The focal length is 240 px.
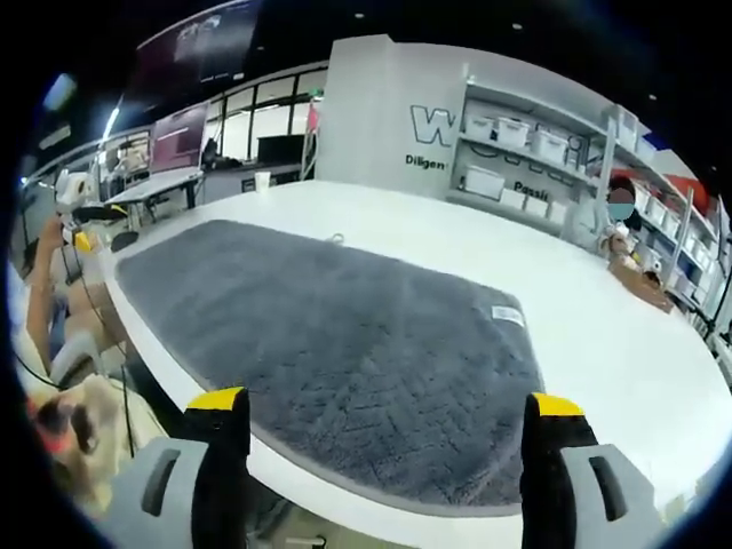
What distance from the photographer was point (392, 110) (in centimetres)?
229.9

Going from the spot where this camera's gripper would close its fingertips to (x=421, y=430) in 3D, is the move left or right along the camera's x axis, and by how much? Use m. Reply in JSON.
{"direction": "right", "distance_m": 0.021}

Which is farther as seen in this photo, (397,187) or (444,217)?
(397,187)

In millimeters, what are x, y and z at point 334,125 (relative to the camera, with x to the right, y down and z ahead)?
(-541, -1954, 2462)

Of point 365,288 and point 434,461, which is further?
point 365,288

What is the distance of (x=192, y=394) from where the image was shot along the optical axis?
150 mm

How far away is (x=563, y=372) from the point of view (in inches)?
8.65

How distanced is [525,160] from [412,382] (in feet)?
9.46

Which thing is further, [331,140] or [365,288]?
[331,140]

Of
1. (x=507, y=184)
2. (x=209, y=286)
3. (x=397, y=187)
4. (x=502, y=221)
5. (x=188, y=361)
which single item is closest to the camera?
(x=188, y=361)

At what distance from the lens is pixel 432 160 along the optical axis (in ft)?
8.15

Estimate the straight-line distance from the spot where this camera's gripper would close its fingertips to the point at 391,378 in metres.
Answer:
0.08

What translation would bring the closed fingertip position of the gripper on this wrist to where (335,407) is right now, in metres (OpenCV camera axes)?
(-0.045, 0.040, 0.043)

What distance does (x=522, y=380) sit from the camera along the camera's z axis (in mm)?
207

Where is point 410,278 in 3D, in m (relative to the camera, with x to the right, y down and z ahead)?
(0.047, -0.010, 0.362)

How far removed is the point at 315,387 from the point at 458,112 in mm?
2954

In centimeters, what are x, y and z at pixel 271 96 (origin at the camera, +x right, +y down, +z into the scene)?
(-194.1, -341.5, 307.2)

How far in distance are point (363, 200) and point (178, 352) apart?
0.79 meters

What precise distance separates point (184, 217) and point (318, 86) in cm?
374.3

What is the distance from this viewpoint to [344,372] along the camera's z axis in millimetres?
202

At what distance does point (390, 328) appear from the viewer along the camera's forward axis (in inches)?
10.26

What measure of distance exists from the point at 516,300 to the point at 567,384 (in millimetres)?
177

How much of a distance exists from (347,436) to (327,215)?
577 millimetres

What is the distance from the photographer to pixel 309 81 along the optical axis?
2.80 meters

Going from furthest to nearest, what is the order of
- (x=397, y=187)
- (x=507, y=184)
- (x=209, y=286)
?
(x=397, y=187)
(x=507, y=184)
(x=209, y=286)

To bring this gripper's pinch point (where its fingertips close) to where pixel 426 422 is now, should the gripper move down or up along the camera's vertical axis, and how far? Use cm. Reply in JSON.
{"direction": "down", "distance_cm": 5.3}

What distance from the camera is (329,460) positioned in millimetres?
132
